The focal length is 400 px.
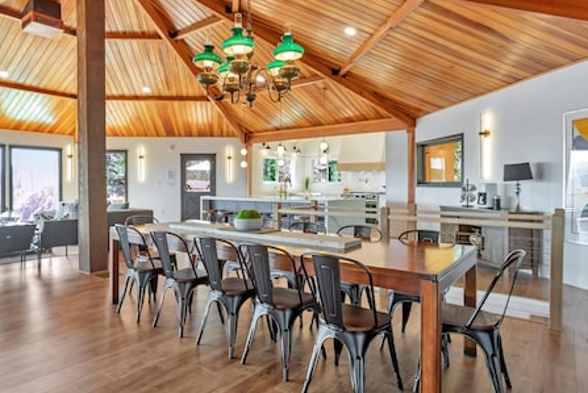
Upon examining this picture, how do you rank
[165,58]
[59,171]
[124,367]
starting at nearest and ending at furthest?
[124,367] → [165,58] → [59,171]

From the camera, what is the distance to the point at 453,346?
350 cm

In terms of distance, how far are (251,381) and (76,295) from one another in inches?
111

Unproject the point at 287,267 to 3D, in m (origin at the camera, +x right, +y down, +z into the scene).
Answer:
(-0.06, 0.51, 2.92)

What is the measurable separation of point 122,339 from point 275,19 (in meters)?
5.34

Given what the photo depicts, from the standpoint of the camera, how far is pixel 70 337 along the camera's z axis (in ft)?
10.8

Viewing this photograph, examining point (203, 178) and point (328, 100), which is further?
point (203, 178)

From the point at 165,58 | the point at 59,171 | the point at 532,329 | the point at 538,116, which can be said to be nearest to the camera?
the point at 532,329

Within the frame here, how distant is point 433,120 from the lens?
856cm

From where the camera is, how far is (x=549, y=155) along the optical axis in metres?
5.80

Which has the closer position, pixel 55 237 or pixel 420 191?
pixel 55 237

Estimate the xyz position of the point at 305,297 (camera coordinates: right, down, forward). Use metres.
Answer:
(0.07, 0.74, 3.01)

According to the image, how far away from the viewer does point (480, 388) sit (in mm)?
2772

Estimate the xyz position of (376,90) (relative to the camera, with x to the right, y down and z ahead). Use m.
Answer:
(1.66, -2.19, 8.37)

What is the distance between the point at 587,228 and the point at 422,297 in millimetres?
4111

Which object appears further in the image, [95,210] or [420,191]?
[420,191]

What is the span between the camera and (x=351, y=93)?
28.8 ft

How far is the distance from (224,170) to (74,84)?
4.80m

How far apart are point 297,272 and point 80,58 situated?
13.8 feet

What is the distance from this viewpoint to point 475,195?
7017mm

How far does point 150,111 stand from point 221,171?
9.19 ft

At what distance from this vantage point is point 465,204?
277 inches

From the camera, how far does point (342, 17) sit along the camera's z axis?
19.0 feet
